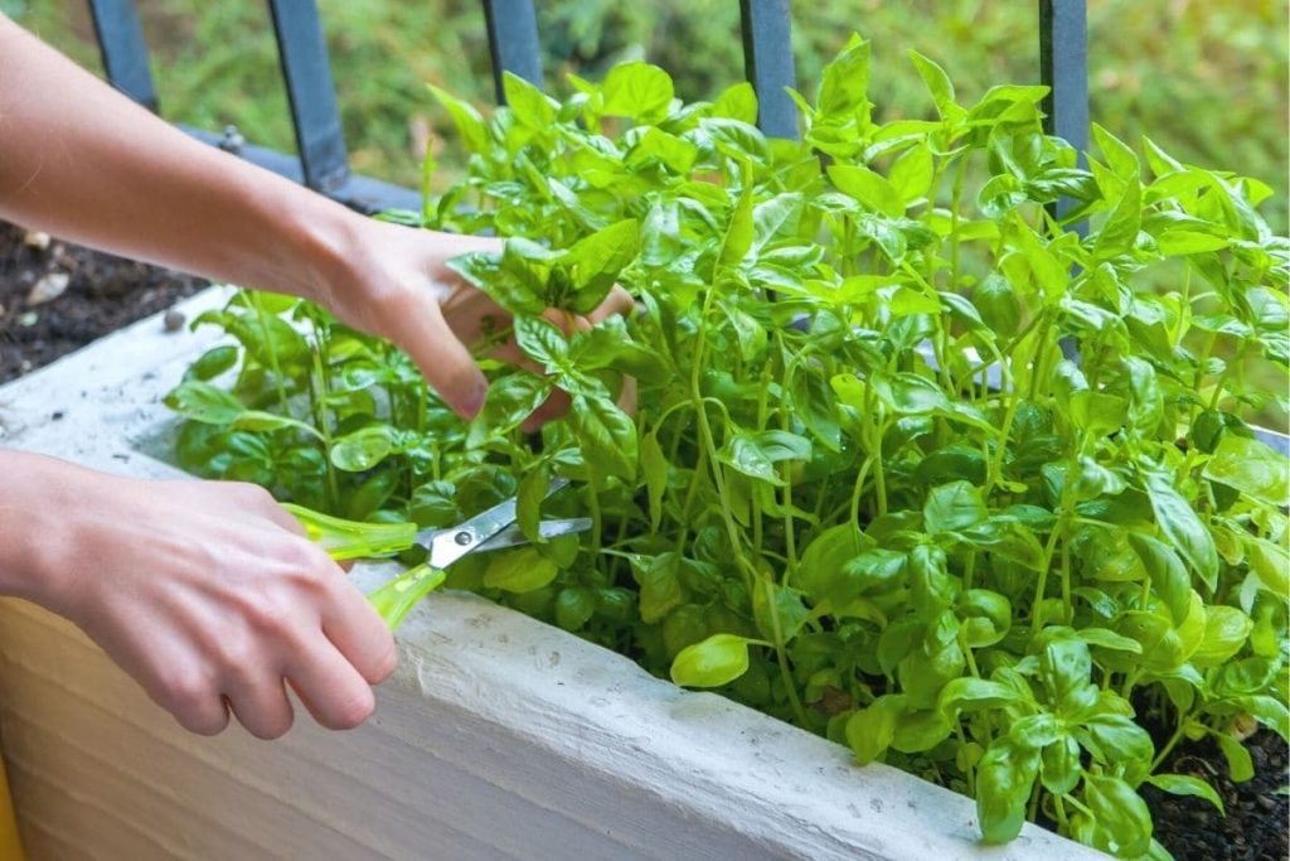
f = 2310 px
Please determine how far apart the scissor blade @ (x=473, y=531) and the surface at (x=444, y=728) are. Answer in centimetres. Number only. 7
camera to the scissor blade @ (x=473, y=531) distance pls
Answer in centimetres. Number only. 79
I'm wondering how far the surface at (x=39, y=707) is from the surface at (x=349, y=647). Answer in centimetres. Number only. 26
